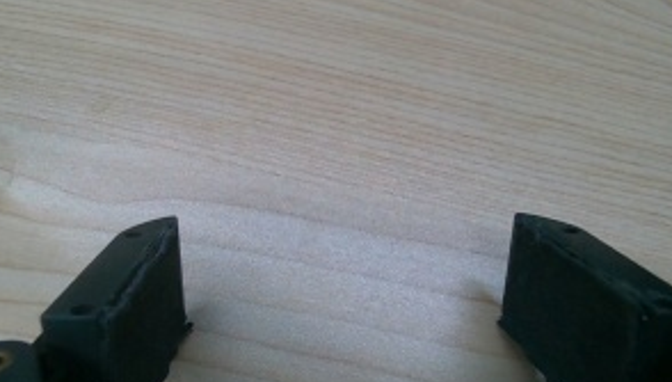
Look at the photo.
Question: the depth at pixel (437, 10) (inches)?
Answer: Somewhere near 6.3 in.

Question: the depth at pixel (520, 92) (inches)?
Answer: Somewhere near 5.6 in.

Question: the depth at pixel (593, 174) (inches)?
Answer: Somewhere near 5.1 in.

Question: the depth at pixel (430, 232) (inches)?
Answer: Somewhere near 4.6 in.

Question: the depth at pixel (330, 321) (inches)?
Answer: Somewhere near 4.1 in.

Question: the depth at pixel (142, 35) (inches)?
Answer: Somewhere near 5.8 in.

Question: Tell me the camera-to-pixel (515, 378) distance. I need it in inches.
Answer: Around 4.0 in.

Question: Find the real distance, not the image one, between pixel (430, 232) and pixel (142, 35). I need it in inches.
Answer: Around 4.0 in, point to point.

